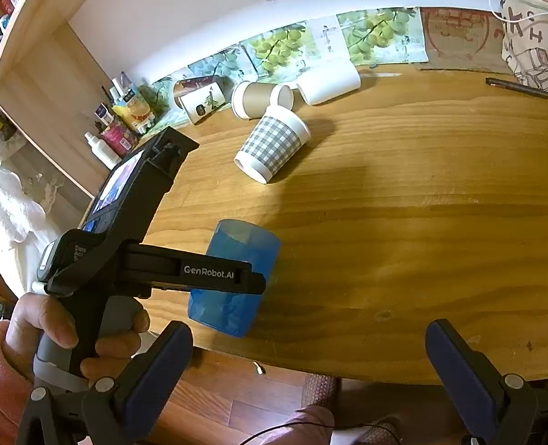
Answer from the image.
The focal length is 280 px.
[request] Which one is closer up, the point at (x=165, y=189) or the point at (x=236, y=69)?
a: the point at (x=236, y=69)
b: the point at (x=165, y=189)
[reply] b
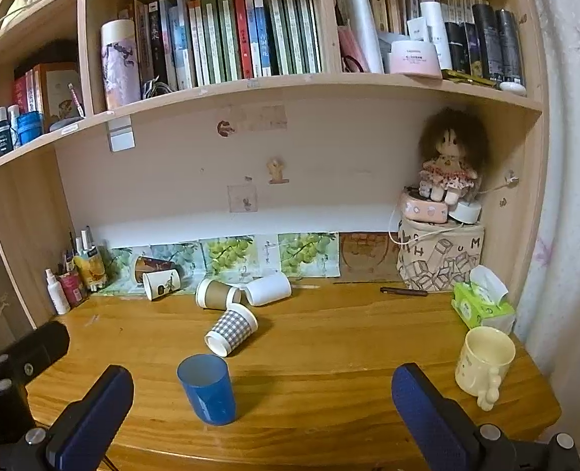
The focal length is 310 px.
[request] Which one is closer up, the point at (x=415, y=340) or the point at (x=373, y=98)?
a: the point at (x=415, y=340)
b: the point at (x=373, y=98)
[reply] a
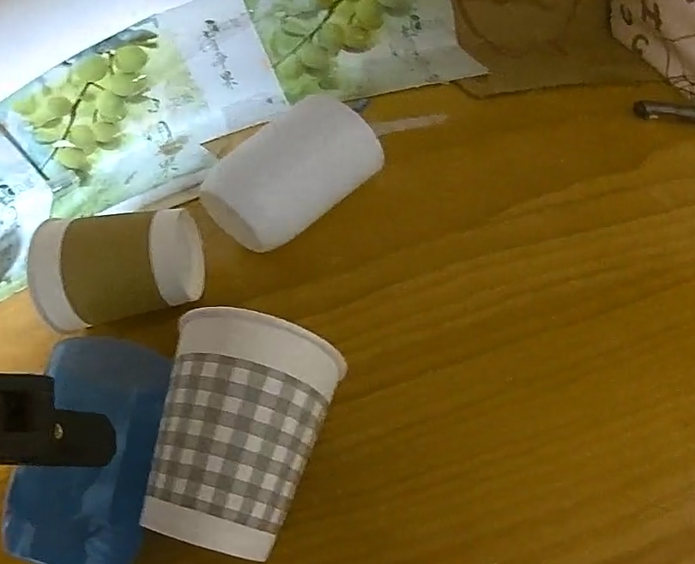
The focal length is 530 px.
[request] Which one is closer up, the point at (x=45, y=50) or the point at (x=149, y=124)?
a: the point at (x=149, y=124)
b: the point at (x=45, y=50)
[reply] b
